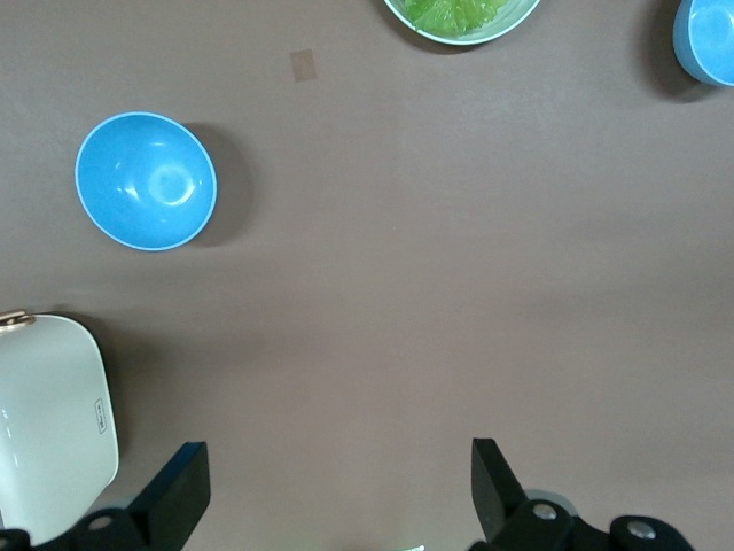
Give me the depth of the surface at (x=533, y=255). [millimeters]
About 542 millimeters from the camera.

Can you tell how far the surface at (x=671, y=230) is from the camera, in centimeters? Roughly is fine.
The camera is 55 centimeters from the surface at (x=671, y=230).

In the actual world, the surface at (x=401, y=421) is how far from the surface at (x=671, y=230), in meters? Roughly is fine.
I'd say 0.42 meters.

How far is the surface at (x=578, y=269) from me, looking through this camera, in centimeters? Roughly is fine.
Estimated at 55 centimeters.

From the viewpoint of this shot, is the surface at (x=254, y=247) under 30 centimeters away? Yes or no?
no

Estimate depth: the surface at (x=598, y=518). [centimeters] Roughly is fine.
Estimated at 64 centimeters.

